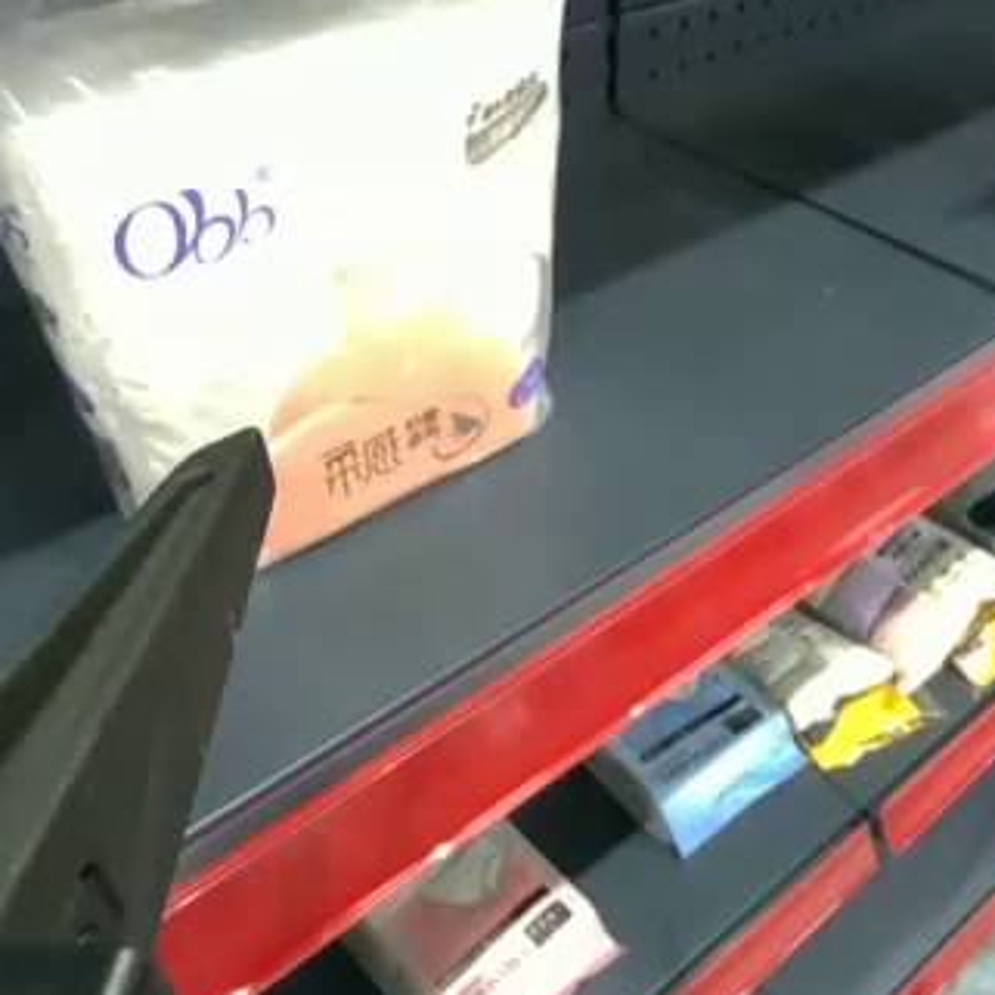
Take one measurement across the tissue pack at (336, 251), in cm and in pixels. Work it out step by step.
Physical span ≈ 16.0 cm
Opposite edges: (4, 251), (553, 251)
Span in the image = 553 − 4 = 549 px
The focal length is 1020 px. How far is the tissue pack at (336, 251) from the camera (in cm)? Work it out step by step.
Depth = focal length × physical span / span in the image = 1020 × 16.0 / 549 = 29.7 cm
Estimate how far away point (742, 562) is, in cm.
36.4
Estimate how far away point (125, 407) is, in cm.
29.2
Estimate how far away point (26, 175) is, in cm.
24.0
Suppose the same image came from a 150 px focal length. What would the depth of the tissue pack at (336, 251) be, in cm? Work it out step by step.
Depth = focal length × physical span / span in the image = 150 × 16.0 / 549 = 4.4 cm
